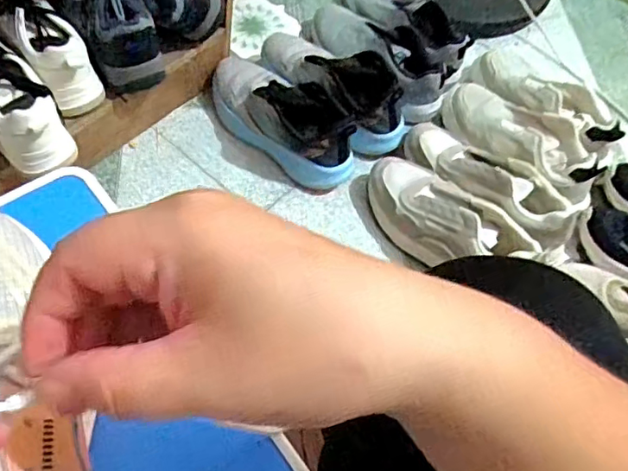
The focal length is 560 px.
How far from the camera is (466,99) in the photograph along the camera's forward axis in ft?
3.23

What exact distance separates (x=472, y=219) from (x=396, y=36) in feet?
1.28

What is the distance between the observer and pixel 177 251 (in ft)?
0.47

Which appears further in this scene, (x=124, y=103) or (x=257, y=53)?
(x=257, y=53)

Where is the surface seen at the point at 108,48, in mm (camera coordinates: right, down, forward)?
(-270, -245, 719)

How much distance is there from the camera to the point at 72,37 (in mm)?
708

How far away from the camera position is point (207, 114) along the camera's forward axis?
937 millimetres

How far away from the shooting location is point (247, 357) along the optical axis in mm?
140

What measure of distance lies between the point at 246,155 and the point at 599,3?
826mm

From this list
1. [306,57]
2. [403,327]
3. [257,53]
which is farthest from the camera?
[257,53]

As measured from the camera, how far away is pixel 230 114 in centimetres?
91.8

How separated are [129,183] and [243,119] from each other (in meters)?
0.21

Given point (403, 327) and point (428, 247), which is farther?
point (428, 247)

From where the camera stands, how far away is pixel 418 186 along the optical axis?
86.7 centimetres

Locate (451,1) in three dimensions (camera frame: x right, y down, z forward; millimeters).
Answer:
(273, -474, 1204)

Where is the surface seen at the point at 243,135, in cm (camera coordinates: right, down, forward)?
(-11.7, -16.4, 91.8)

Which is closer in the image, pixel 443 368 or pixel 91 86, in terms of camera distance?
pixel 443 368

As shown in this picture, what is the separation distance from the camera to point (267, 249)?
14.4 cm

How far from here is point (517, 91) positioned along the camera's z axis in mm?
1002

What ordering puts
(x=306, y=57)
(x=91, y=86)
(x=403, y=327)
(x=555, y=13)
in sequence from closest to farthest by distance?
(x=403, y=327)
(x=91, y=86)
(x=306, y=57)
(x=555, y=13)

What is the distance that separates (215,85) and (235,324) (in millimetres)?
841

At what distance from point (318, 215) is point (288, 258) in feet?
2.46

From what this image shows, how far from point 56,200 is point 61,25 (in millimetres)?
525
